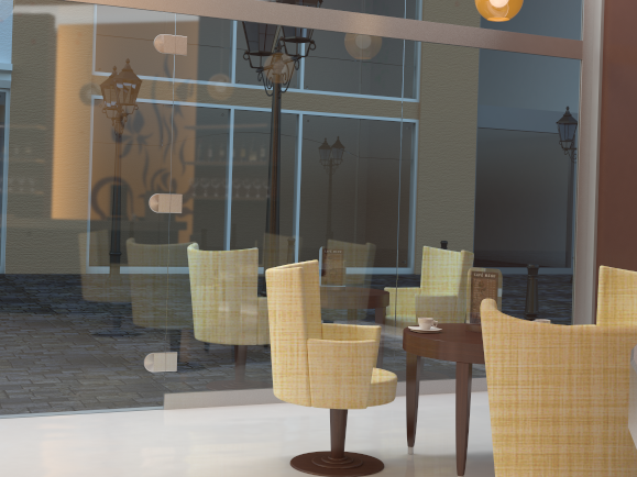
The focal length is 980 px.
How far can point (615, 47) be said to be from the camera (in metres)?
7.24

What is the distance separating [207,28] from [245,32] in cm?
26

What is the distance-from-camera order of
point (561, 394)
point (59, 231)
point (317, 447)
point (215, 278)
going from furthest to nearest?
point (215, 278) > point (59, 231) > point (317, 447) > point (561, 394)

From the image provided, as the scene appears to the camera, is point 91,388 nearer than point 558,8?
Yes

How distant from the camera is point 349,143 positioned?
663 cm

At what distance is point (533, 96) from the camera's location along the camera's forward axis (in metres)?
7.23

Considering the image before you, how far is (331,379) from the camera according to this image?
4.64 m

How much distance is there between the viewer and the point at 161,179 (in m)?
6.12

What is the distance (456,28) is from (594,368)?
4.59 m

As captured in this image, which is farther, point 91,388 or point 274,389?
point 91,388

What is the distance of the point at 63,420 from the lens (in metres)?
5.80

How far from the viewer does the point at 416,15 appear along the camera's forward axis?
6804 mm

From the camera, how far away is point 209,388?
6.30 metres

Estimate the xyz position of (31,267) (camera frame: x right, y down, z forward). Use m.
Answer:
(-1.71, 0.17, 5.82)

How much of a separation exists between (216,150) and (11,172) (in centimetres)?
127

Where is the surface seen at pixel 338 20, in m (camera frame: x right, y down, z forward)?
(0.13, -1.48, 6.55)

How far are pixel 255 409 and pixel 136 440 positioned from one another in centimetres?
108

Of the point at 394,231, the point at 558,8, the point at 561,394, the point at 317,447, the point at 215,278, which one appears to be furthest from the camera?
the point at 558,8

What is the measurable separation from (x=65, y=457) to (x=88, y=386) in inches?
41.3

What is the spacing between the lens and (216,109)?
6.24m

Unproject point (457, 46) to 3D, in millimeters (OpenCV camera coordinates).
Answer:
(994, -1377, 6948)

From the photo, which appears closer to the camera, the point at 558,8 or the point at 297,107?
the point at 297,107

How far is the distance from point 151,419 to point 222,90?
6.90 ft
